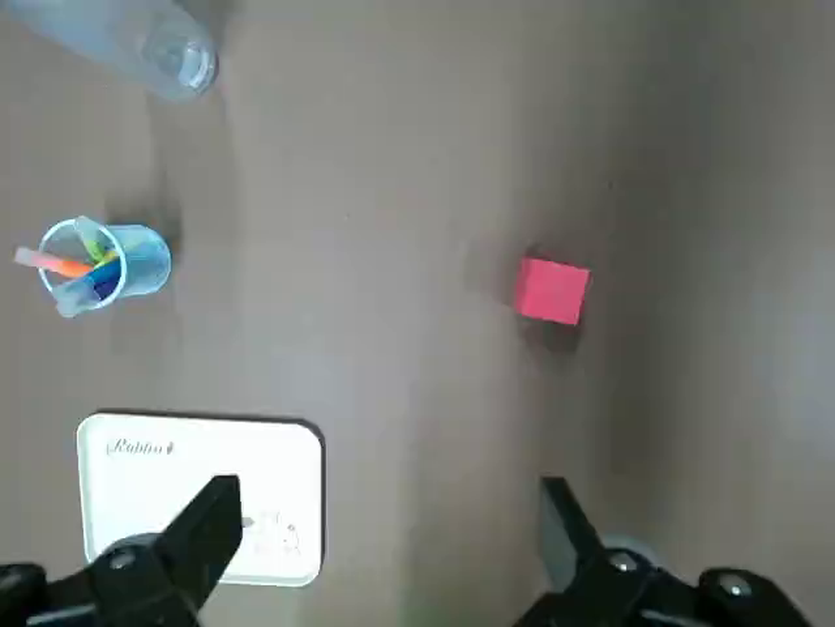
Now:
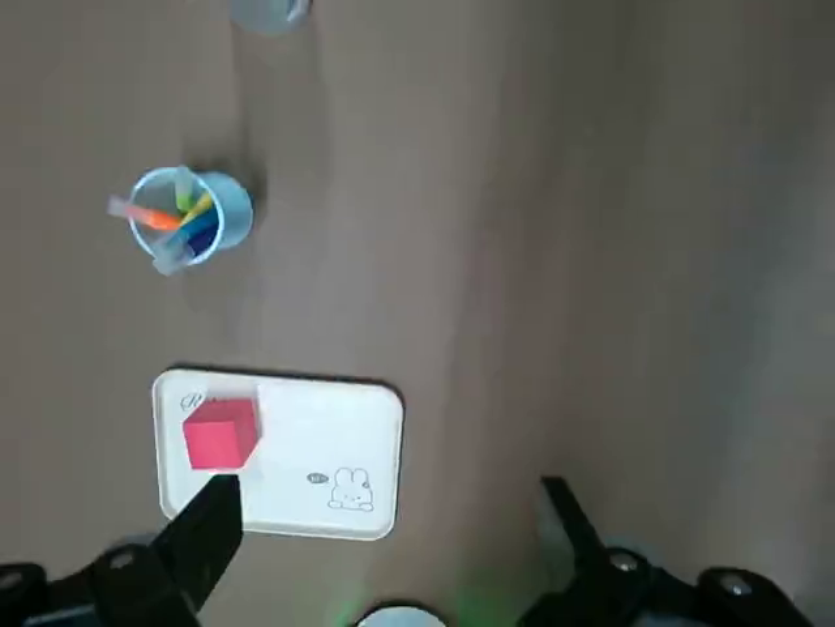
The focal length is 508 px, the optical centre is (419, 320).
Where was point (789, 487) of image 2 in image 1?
[723, 517]
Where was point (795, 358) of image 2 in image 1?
[709, 383]
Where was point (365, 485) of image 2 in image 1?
[291, 527]
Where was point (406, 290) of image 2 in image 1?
[318, 329]
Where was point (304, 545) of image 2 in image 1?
[232, 593]
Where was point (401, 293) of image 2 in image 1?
[314, 331]
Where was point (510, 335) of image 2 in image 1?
[423, 369]
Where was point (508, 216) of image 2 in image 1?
[411, 254]
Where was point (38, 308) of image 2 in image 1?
out of view
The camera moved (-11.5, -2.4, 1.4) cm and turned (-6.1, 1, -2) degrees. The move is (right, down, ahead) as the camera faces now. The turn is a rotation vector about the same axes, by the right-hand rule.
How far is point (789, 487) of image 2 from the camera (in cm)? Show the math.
In image 1: (723, 517)
Lens distortion: small
With the camera's turn undone = (723, 517) rotated by (6.1, -1, 2) degrees = (695, 465)
Disparity in x = 695 - 789 = -94 px
Pixels from centre = 695 - 419 = 276 px
Depth = (focal length * move right - pixels from centre * move ahead) / disparity = (508 * (-11.5) - 276 * 1.4) / (-94) = (-5842 - 386.4) / (-94) = -6228.4 / (-94) = 66.3 cm
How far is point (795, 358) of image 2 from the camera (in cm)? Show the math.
In image 1: (709, 383)
Lens distortion: small
With the camera's turn undone = (709, 383) rotated by (6.1, -1, 2) degrees = (694, 338)
Disparity in x = 694 - 795 = -101 px
Pixels from centre = 694 - 419 = 275 px
Depth = (focal length * move right - pixels from centre * move ahead) / disparity = (508 * (-11.5) - 275 * 1.4) / (-101) = (-5842 - 385) / (-101) = -6227 / (-101) = 61.7 cm
